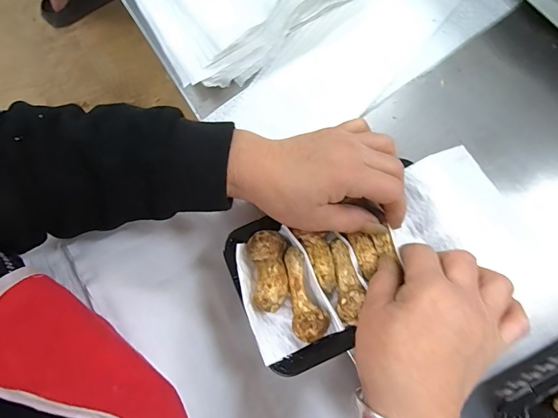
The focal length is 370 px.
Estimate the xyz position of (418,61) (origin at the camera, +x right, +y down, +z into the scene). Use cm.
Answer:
(15.4, -16.3, 39.5)

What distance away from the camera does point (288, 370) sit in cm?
29.2

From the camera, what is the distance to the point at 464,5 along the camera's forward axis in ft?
1.356

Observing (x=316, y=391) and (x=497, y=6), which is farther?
(x=497, y=6)

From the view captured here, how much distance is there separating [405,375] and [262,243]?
0.455 feet

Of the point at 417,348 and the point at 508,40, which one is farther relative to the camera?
the point at 508,40

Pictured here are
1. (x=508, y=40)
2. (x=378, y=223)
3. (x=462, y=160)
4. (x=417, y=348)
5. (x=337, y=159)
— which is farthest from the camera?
(x=508, y=40)

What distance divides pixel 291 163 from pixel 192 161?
87 mm

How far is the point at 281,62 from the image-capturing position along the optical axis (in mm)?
409

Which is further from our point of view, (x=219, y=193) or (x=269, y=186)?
(x=219, y=193)

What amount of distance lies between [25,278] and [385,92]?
0.354 metres

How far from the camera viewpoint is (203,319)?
0.355 m

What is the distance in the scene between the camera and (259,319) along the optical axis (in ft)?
0.983

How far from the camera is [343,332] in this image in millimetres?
300

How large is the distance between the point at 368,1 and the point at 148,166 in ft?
1.051

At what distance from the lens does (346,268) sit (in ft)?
1.000

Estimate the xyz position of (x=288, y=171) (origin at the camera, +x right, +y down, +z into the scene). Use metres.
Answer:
(0.007, -0.028, 0.271)

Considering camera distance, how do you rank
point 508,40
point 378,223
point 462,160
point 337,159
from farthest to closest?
point 508,40
point 462,160
point 378,223
point 337,159

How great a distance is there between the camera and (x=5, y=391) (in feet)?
0.535

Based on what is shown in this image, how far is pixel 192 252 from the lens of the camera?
36.8cm

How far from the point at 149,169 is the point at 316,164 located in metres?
0.135

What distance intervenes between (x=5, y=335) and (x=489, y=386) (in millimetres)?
348

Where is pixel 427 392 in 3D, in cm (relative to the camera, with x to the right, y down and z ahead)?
(8.4, 10.3, 20.8)
